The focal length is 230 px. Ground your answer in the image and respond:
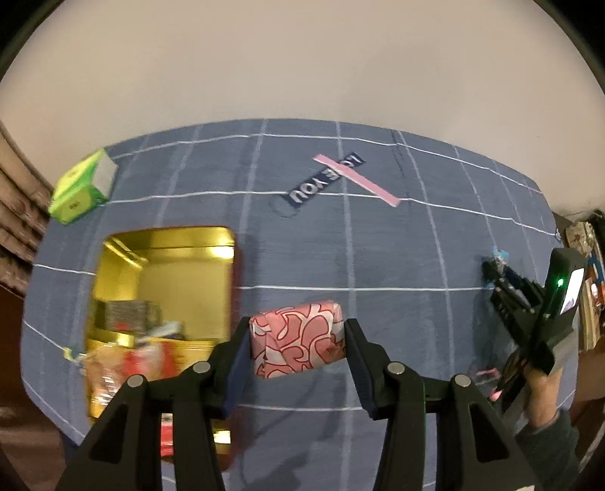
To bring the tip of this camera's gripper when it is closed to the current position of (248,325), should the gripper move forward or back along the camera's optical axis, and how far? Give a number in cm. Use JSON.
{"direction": "back", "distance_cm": 2.4}

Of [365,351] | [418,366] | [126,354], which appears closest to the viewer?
[365,351]

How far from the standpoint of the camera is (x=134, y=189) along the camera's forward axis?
0.300 meters

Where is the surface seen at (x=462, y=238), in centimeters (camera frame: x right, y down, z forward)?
(23.4, -3.2, 27.1)

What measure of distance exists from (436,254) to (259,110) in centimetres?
36.5

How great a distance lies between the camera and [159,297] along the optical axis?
235 mm

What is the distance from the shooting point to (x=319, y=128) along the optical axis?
1.139 feet

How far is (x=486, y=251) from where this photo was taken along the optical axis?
0.264 metres

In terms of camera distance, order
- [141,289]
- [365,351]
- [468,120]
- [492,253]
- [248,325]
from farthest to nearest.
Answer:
[468,120] → [492,253] → [141,289] → [248,325] → [365,351]

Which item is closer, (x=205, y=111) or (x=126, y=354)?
(x=126, y=354)

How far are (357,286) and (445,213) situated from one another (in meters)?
0.185

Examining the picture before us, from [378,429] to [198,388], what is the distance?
0.697 feet

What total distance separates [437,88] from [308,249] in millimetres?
358

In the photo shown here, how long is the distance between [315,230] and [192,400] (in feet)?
0.764

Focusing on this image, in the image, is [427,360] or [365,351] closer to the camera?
[365,351]

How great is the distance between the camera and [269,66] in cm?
26.6

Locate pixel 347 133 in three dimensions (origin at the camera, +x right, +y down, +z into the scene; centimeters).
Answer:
(8.3, -21.4, 34.4)

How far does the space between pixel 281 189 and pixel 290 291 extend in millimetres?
137

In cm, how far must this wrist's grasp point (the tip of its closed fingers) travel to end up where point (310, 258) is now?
13.2

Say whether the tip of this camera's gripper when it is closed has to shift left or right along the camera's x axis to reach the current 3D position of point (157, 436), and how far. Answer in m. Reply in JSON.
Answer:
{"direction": "left", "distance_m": 0.049}

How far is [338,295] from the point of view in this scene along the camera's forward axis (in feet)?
0.788

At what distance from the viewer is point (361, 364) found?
0.273 feet

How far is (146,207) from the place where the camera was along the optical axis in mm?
284

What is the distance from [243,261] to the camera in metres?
0.254

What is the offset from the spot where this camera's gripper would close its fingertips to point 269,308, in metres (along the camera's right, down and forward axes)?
(-0.029, 0.015, 0.104)

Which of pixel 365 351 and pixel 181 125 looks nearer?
pixel 365 351

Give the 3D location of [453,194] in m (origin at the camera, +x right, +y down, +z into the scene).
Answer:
(0.250, -0.106, 0.301)
